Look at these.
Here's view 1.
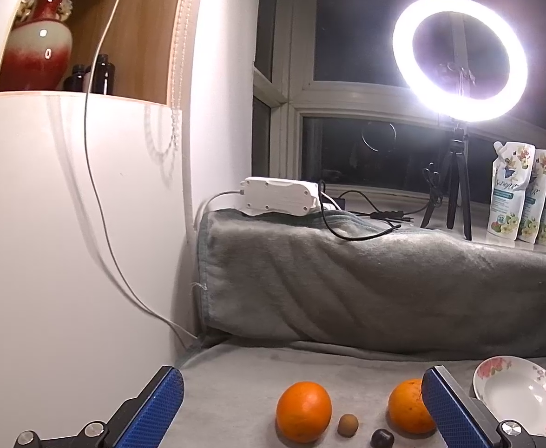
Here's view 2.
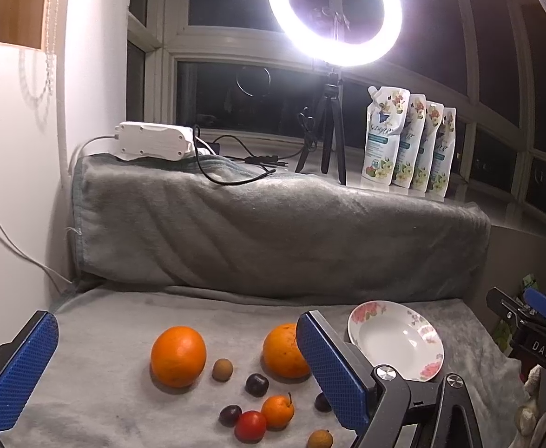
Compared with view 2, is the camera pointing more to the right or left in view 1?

Left.

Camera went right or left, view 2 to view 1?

Left.

